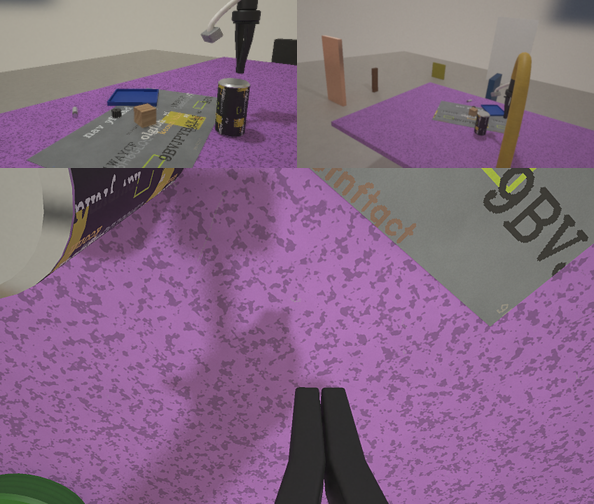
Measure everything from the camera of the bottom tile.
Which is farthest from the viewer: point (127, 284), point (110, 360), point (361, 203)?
point (110, 360)

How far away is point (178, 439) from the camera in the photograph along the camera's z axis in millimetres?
291

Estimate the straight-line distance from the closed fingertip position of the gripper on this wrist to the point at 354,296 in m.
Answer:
0.121

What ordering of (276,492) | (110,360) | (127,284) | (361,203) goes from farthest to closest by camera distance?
(276,492) → (110,360) → (127,284) → (361,203)

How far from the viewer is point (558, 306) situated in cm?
23.2

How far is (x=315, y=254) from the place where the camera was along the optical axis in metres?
0.214

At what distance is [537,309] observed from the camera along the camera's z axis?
233 millimetres

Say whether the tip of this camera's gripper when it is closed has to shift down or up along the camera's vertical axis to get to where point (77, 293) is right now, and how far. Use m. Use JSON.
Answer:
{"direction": "up", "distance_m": 0.047}

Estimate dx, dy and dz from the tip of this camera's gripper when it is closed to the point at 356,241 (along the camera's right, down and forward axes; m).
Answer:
(0.025, -0.073, 0.091)

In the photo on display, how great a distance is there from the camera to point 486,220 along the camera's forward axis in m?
0.203

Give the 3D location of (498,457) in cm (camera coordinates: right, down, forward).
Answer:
(15.7, 9.5, 30.3)

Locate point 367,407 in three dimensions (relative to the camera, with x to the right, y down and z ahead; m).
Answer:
(0.049, 0.051, 0.275)

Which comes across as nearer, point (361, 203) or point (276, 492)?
point (361, 203)

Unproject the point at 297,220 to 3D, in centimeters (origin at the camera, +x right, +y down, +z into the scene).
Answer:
(0.1, -6.1, 20.4)

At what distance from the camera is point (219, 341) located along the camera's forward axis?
24.5cm

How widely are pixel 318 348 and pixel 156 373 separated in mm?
108

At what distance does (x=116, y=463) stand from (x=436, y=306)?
0.868 ft

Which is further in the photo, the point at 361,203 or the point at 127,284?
the point at 127,284

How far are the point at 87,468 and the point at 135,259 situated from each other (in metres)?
0.190

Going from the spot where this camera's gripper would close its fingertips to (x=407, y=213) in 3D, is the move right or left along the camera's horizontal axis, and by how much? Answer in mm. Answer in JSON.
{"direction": "right", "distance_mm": 50}

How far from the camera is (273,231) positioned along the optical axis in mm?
207

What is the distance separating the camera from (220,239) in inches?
8.25

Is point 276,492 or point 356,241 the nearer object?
point 356,241

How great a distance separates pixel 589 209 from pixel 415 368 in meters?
0.127

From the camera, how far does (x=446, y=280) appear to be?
0.222 metres

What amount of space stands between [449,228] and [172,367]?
187 millimetres

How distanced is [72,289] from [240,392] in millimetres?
120
